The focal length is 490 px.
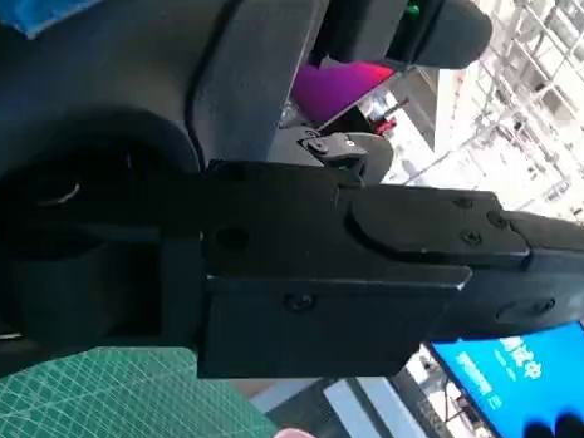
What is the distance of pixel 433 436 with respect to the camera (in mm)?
1036

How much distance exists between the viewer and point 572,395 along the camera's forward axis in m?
1.109

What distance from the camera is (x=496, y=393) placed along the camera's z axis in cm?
112.8

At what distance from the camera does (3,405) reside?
0.943 ft

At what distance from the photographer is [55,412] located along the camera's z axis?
1.039ft

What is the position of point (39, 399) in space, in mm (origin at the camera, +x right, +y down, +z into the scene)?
(-158, 113, 312)

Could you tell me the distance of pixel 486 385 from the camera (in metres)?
1.131

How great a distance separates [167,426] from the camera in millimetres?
405

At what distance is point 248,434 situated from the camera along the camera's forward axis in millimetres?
513

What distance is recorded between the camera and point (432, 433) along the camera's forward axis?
1041 millimetres
